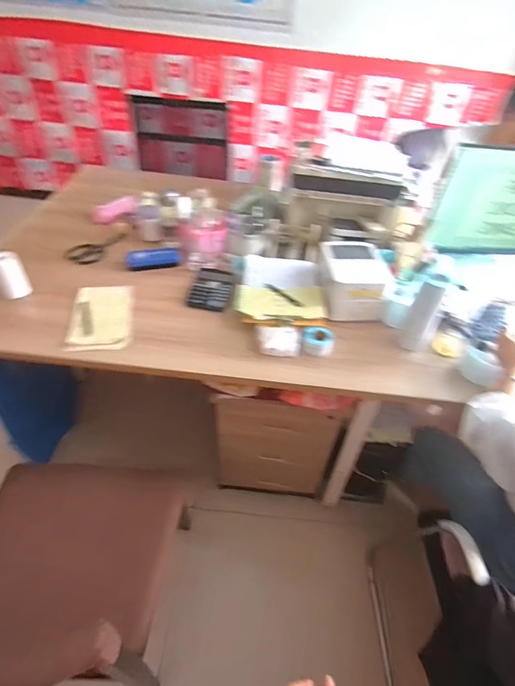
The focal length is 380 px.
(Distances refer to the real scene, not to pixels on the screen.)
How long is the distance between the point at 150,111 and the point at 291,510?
93.55 inches

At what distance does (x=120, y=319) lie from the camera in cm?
99.1

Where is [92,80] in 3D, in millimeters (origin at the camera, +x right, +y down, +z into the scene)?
(-941, -1490, 2350)

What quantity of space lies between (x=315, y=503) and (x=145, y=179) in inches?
57.54

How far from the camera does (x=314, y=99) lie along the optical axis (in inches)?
88.51

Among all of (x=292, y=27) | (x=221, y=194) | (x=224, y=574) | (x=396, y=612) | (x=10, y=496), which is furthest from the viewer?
(x=292, y=27)

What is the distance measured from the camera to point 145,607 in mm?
793

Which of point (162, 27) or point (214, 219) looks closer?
point (214, 219)

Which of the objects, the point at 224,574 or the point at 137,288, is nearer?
the point at 137,288

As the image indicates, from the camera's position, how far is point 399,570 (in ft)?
3.61

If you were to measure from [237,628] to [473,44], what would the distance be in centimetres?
281.1

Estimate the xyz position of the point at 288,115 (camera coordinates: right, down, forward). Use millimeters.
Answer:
(186, -1308, 2328)

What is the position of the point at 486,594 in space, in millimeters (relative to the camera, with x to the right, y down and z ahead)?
(433, 476, 652)

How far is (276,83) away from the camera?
226.4cm

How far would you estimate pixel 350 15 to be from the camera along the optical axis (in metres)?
2.08

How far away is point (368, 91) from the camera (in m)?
2.20

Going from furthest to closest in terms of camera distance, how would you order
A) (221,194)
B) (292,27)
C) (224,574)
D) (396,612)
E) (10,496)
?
(292,27), (221,194), (224,574), (396,612), (10,496)

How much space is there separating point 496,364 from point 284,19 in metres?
2.12

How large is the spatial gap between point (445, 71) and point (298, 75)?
0.76m

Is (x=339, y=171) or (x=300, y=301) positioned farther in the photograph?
(x=339, y=171)

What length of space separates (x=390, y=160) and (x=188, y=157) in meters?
1.66

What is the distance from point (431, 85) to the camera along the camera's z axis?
213.0cm

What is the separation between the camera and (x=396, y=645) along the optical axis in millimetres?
1005
